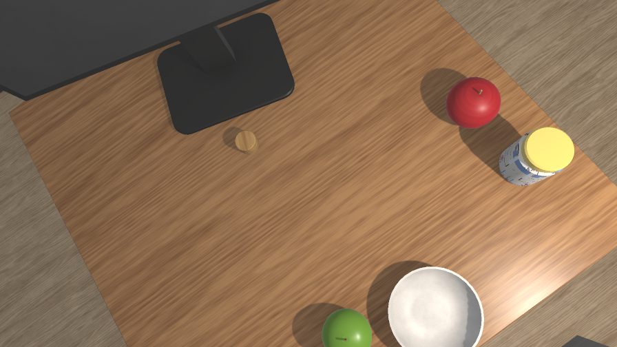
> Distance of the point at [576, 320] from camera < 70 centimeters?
no
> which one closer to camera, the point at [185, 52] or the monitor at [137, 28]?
I'd say the monitor at [137, 28].
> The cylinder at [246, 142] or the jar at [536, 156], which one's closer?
The jar, I think.
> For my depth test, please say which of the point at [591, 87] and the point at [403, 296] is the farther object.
The point at [591, 87] is further.
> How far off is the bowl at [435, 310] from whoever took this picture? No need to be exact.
It's 55 centimeters away.
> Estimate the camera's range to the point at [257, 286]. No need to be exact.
Roughly 60 centimeters from the viewpoint.
